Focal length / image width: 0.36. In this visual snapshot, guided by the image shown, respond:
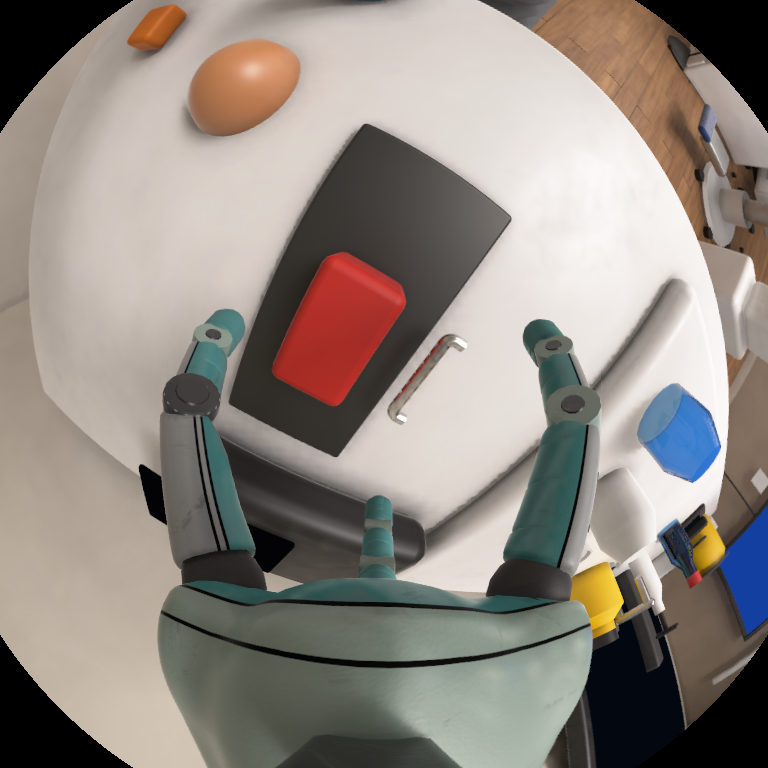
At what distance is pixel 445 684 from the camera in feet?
0.05

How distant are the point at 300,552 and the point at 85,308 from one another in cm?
45.9

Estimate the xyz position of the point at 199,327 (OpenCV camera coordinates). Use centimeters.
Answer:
(-7.0, -2.2, 8.8)

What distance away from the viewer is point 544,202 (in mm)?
174

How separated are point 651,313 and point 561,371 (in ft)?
0.99

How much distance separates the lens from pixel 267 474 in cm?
29.1

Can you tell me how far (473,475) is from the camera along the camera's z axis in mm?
337

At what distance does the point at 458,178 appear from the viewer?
163 millimetres

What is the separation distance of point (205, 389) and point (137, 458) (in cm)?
51.5

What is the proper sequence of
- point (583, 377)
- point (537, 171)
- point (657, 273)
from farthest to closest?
1. point (657, 273)
2. point (537, 171)
3. point (583, 377)

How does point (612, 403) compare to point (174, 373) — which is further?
point (174, 373)

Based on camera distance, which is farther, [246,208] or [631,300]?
[631,300]

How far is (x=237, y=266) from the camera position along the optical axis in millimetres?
208

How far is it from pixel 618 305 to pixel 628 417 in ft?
0.44

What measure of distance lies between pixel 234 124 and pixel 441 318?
0.25 metres

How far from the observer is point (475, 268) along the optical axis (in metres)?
0.20

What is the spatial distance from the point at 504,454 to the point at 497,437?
0.04 metres

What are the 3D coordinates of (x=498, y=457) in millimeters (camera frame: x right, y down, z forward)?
(145, 93, 321)

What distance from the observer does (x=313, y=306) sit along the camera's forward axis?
0.17 meters

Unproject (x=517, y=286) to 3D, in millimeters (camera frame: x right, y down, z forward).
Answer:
(118, -87, 216)

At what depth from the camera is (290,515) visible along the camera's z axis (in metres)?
0.28

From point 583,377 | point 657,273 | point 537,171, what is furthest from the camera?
point 657,273

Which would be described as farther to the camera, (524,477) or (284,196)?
(524,477)
